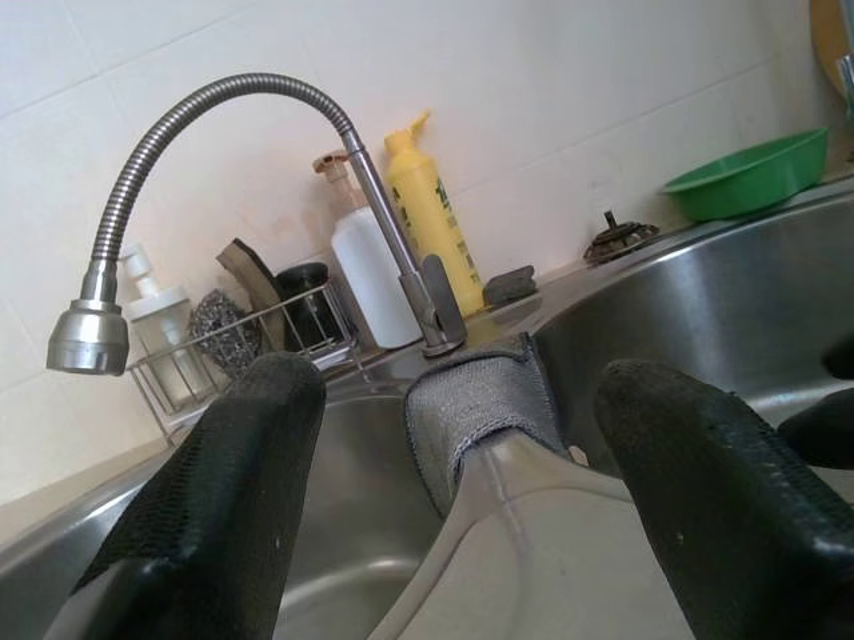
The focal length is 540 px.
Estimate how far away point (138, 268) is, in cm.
50.1
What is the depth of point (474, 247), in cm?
56.4
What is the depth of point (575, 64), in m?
0.541
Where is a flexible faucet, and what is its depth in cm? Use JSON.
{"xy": [87, 343], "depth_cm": 29.8}
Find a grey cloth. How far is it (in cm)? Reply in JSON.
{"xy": [490, 390], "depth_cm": 33.5}
